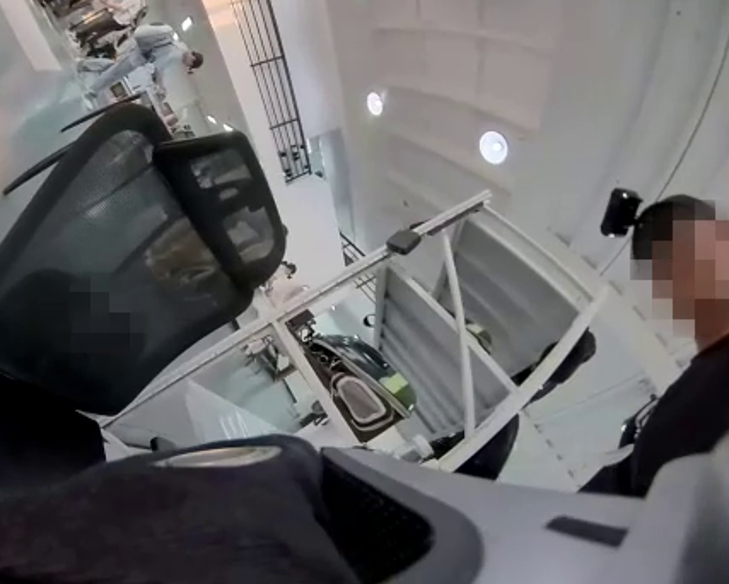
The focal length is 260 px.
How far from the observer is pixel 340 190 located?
280.80 inches

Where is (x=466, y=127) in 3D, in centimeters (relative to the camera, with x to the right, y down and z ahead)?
(184.2, -284.3, 415.0)

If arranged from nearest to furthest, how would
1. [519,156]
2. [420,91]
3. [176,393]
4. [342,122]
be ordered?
[176,393] → [519,156] → [420,91] → [342,122]

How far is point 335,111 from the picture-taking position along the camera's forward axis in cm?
567.7

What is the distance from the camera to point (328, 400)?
616mm

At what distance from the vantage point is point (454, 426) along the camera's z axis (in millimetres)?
1103

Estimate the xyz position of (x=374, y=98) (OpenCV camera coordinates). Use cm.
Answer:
(37.5, -426.2, 514.7)

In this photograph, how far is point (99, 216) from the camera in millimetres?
288

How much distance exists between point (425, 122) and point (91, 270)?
18.722 feet

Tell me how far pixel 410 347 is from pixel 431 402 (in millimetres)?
333

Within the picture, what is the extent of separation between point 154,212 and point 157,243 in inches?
2.42

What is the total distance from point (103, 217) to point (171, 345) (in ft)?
1.086

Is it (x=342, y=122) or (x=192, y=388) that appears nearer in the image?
(x=192, y=388)

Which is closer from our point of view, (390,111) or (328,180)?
(390,111)

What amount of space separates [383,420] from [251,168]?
719 millimetres

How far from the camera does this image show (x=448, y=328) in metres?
0.793

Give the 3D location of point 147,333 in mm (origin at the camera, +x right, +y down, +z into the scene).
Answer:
(-466, 83, 433)

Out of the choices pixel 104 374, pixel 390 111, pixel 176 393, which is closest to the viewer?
pixel 104 374

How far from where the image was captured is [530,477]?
9.743 ft

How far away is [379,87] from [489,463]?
6.435 metres

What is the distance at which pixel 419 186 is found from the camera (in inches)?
219.76

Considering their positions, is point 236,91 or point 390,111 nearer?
point 236,91

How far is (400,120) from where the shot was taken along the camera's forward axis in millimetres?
5071
